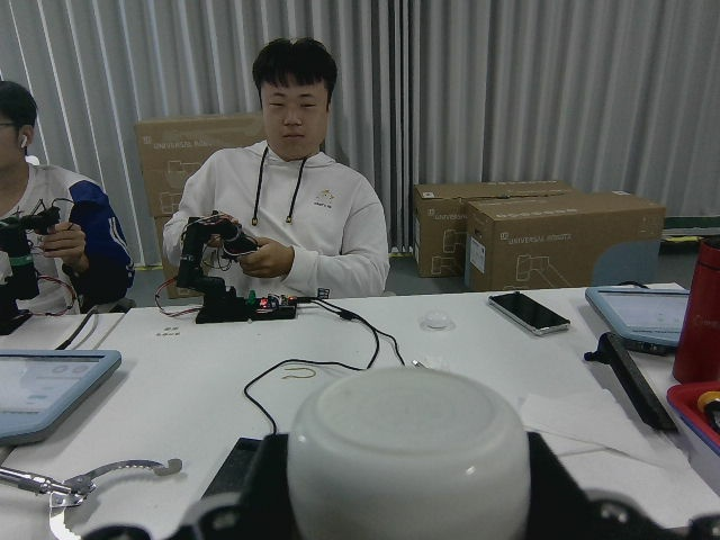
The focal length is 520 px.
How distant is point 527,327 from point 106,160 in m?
2.912

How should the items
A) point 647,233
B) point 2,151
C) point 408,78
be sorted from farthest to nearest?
point 408,78, point 647,233, point 2,151

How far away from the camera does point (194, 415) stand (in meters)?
0.764

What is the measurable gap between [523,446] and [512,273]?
259.4 cm

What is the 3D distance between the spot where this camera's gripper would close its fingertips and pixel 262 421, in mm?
629

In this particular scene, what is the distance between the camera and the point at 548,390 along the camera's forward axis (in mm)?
788

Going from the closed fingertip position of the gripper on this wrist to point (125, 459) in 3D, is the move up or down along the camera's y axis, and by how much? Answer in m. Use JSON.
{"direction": "down", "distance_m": 0.190}

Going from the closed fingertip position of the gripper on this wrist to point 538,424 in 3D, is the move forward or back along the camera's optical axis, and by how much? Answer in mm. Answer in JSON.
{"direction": "forward", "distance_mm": 557}

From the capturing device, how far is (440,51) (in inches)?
119.31

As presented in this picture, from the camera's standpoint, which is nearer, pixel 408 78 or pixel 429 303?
pixel 429 303

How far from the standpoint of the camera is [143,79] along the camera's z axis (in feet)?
9.774

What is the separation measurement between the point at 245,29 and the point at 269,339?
2474 millimetres

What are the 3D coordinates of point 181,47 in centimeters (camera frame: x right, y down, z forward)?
(-101.7, -125.2, 294.1)

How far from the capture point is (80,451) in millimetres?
697

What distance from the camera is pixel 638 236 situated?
2.658 m

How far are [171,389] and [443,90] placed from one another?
2721 mm

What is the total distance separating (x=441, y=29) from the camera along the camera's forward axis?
9.803 feet

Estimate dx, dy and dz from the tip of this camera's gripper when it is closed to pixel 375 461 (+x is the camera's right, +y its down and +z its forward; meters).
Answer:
(-0.009, -0.019, -0.054)

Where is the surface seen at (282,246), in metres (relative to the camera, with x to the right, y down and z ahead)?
(-0.192, -0.056, 1.265)

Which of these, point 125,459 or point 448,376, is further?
point 125,459

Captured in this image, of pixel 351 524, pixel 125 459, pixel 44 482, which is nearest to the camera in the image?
pixel 351 524

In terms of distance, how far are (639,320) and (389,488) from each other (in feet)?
3.133

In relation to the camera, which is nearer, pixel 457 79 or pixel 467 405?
pixel 467 405

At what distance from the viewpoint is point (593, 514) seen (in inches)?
4.24

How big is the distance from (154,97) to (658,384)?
300.0 cm

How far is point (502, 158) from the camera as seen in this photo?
3290mm

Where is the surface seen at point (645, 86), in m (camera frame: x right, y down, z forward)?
(1.717, -1.118, 3.166)
